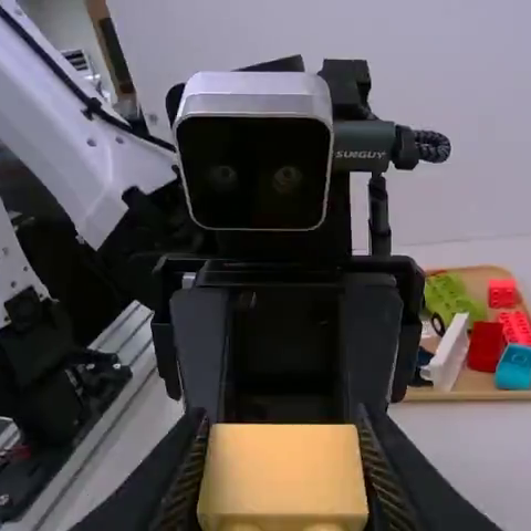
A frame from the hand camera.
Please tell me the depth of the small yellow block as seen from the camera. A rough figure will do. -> ~8 centimeters.
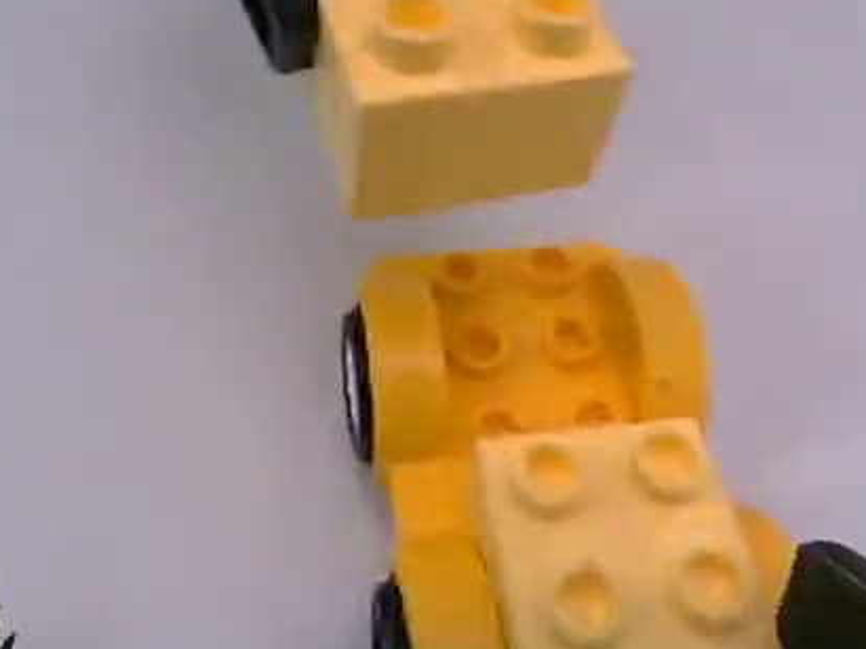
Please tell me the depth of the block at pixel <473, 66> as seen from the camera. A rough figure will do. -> ~9 centimeters.
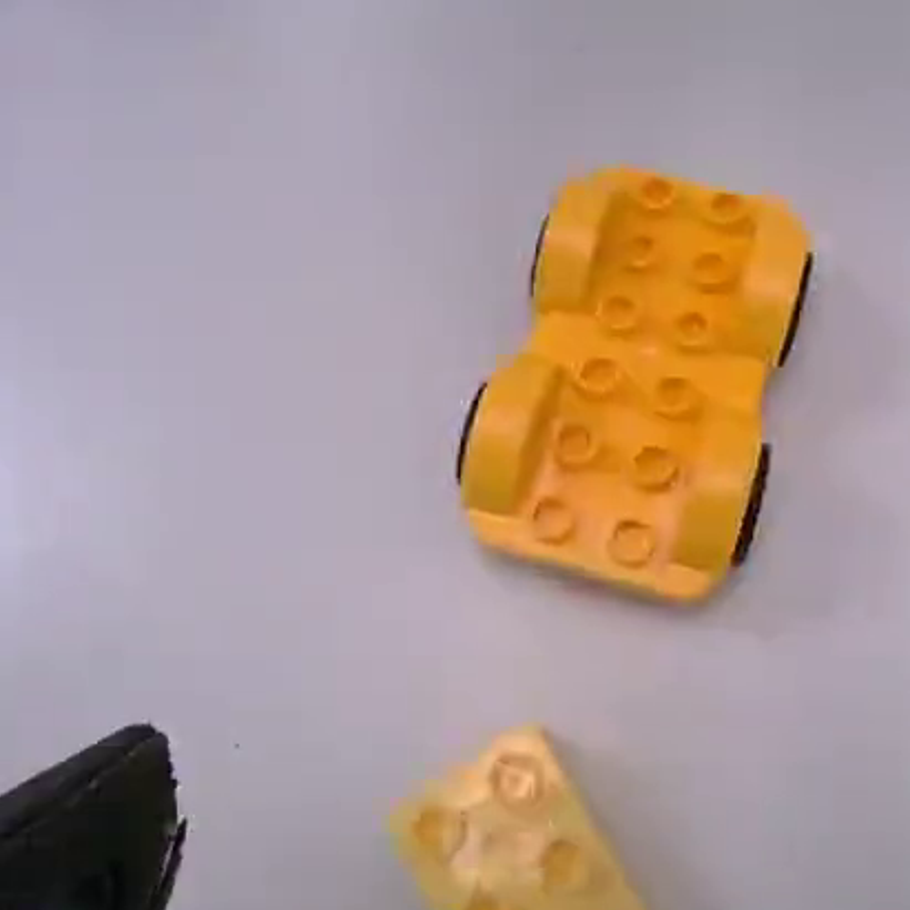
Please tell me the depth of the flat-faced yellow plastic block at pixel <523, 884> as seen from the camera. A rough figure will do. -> ~16 centimeters.
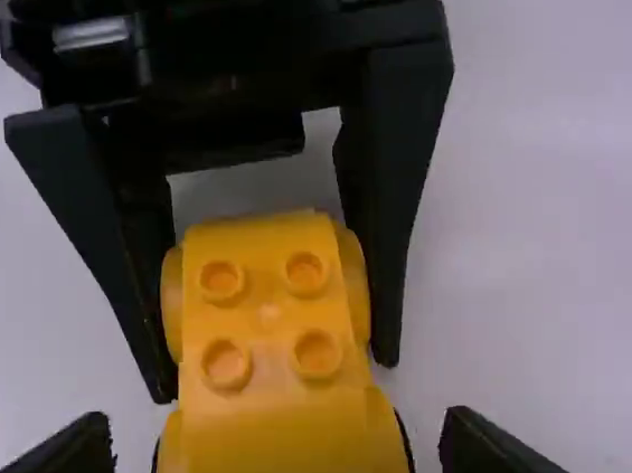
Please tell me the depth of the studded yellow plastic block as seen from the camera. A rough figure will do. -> ~8 centimeters.
